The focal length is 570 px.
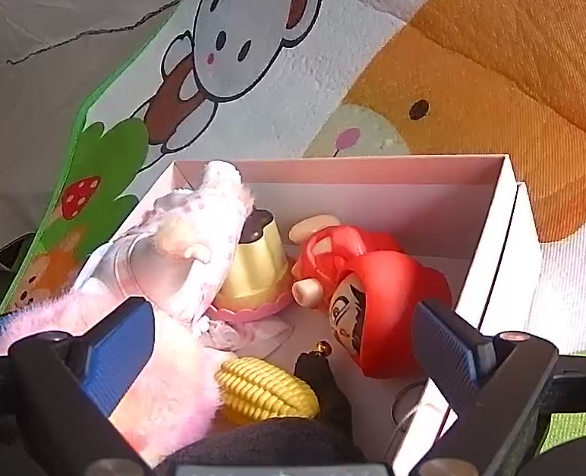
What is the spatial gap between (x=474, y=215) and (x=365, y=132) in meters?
0.146

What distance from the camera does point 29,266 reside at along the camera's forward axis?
508 mm

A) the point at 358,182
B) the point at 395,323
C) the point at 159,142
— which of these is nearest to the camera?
the point at 395,323

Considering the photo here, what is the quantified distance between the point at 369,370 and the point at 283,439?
5.5cm

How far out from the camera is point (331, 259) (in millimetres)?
247

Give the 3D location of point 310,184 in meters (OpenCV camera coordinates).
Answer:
(0.008, -0.026, 0.274)

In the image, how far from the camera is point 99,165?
0.564 meters

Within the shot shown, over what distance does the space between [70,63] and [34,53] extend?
1.285 feet

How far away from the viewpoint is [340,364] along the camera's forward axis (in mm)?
254

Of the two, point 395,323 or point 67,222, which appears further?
point 67,222

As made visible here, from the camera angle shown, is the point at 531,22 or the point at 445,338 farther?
the point at 531,22

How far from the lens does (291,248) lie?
1.030ft

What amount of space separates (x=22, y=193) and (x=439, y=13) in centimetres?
80.1

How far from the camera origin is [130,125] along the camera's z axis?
0.569 m

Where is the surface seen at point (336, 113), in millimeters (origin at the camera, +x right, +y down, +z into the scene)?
(31, -86, 390)

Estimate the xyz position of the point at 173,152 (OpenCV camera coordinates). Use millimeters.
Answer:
(-108, -76, 501)

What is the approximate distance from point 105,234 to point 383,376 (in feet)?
1.065

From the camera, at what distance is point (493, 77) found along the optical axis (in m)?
0.308

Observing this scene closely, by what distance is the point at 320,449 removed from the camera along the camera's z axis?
17.1 centimetres

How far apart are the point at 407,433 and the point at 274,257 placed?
14.7cm

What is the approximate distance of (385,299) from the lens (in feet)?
0.691

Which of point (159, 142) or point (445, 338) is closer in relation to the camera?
point (445, 338)

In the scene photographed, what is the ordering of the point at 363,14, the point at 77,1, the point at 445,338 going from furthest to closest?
the point at 77,1 > the point at 363,14 > the point at 445,338
